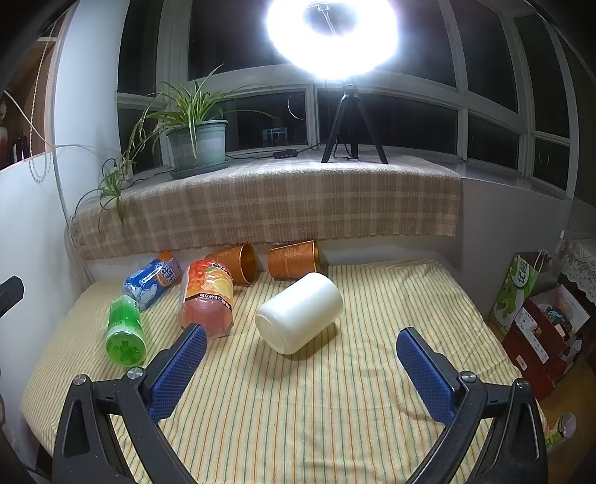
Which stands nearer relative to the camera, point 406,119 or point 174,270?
point 174,270

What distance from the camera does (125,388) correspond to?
0.171 ft

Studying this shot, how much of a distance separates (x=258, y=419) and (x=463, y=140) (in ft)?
5.003

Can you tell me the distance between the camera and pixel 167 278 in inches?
15.36

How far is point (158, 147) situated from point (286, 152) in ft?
2.627

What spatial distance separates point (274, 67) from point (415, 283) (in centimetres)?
108.3

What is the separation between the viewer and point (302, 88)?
0.864m

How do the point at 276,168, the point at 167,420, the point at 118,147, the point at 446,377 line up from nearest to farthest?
the point at 446,377 < the point at 167,420 < the point at 276,168 < the point at 118,147

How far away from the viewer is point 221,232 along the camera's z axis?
404 mm

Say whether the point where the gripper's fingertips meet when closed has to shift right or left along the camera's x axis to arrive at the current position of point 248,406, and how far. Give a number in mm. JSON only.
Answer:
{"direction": "left", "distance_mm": 57}

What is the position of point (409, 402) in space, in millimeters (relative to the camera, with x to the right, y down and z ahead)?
(118, 156, 191)

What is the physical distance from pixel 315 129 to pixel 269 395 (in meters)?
1.079

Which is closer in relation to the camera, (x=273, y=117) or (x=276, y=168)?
(x=276, y=168)

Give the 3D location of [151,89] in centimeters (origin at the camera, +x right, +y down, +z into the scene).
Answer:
(-73.2, -83.3, 71.1)

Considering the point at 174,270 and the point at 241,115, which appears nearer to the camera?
the point at 174,270

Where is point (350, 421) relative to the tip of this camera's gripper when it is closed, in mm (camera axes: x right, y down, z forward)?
(51, 130, 58)

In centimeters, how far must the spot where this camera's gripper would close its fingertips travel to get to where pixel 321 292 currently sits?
14.9

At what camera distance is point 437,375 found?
0.067 meters

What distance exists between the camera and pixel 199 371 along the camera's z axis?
247 mm

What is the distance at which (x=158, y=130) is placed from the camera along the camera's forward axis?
14.35 inches

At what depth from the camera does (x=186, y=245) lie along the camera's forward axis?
1.359 feet

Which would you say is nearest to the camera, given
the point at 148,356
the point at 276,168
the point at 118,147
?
the point at 148,356

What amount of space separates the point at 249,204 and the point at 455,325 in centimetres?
38.8

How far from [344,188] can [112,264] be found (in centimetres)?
56.8

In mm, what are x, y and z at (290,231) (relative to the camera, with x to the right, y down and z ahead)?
(-17, -49, 408)

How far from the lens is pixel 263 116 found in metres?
0.972

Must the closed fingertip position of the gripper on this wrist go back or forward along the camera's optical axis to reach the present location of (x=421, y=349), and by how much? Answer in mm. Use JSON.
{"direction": "back", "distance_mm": 46}
